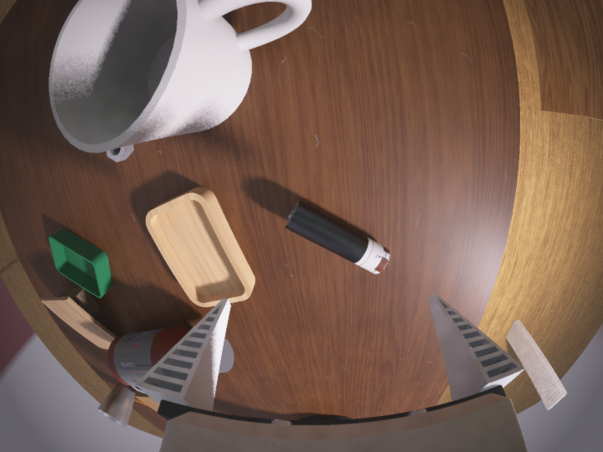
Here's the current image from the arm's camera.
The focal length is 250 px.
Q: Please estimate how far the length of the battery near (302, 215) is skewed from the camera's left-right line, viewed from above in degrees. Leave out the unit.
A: 29
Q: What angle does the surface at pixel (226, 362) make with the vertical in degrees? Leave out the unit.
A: 0
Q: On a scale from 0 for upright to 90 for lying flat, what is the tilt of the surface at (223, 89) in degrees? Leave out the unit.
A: 0
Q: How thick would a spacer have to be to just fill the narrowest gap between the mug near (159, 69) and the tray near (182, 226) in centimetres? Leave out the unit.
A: 3.5
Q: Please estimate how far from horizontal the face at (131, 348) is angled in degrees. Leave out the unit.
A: 70
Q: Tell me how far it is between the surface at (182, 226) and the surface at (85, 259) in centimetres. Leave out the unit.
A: 11.4
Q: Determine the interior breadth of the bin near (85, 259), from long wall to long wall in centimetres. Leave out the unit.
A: 4.3
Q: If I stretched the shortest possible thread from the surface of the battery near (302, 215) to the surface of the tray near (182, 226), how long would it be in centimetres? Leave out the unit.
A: 3.8
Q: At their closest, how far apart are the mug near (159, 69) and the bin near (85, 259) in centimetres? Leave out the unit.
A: 13.8
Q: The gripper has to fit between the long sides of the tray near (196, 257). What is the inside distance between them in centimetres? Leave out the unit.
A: 4.6
